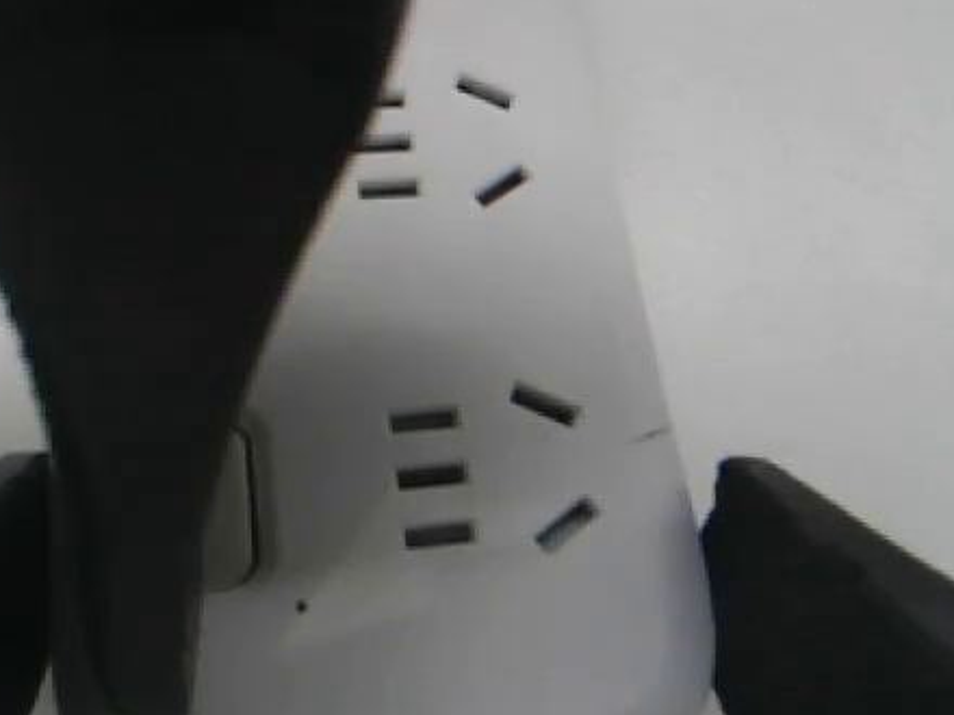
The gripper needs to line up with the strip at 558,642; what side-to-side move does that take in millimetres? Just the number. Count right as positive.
17
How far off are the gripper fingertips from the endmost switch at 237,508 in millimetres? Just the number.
21
